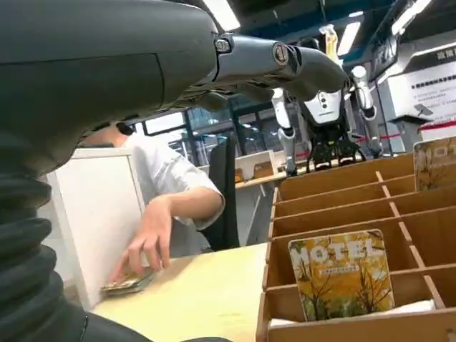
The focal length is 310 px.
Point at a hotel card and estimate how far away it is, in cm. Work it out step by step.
Position in the image: (341, 273)
Endpoints: (296, 282), (388, 267)
Size in pixels = √((388 - 296)² + (282 - 267)²) = 93 px
Actual size ≈ 5.2 cm
Depth = focal length · actual size / size in pixels = 310 · 5.2 / 93 = 17.3 cm
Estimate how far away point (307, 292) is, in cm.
18.0
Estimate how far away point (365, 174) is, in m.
0.284
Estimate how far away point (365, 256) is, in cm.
16.9
